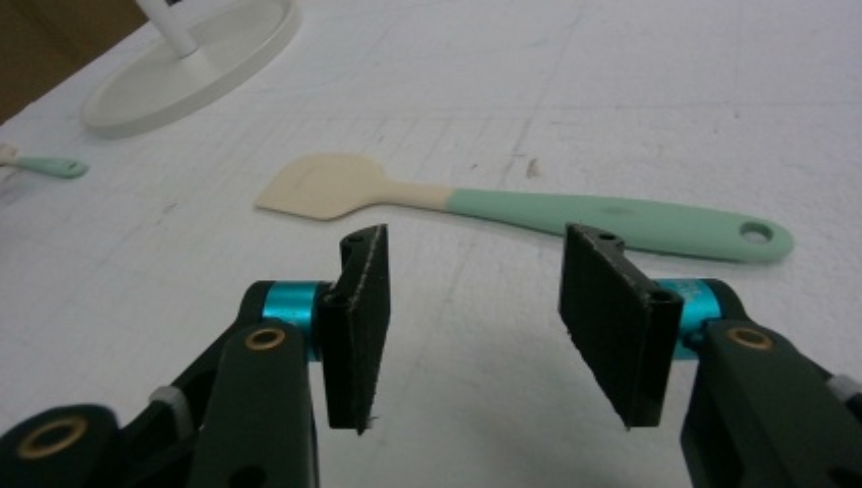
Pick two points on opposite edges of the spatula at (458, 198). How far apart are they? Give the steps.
True size ≈ 20.7 cm
Opposite edges: (273, 180), (787, 232)
Size in the image = √((787 − 273)² + (232 − 180)²) = 517 px
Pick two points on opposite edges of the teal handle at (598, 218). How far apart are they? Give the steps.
True size ≈ 10.4 cm
Opposite edges: (450, 198), (790, 245)
Size in the image = √((790 − 450)² + (245 − 198)²) = 343 px
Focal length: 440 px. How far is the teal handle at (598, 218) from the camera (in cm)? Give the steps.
Distance from the camera = focal length × true size ÷ size in the image = 440 × 10.4 ÷ 343 = 13.3 cm
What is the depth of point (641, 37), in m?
0.207
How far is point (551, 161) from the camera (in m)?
0.173
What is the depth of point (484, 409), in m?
0.120
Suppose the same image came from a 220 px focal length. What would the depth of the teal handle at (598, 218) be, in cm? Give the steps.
Distance from the camera = focal length × true size ÷ size in the image = 220 × 10.4 ÷ 343 = 6.7 cm
